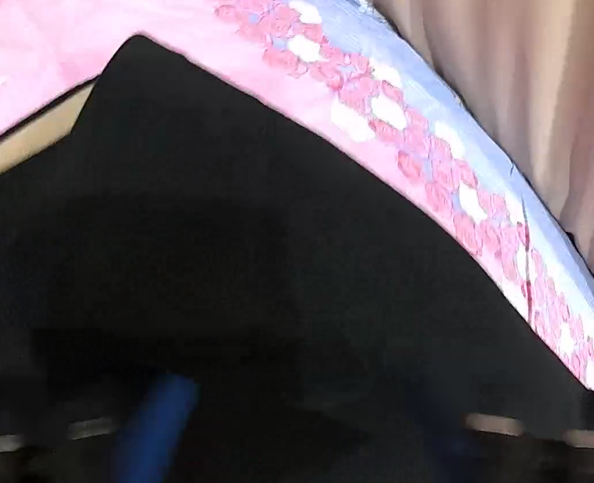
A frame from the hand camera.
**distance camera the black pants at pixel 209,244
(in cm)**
around 12.7 cm

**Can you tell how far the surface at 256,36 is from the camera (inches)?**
around 9.7 in

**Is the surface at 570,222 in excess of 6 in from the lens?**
yes

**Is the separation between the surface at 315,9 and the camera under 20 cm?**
no

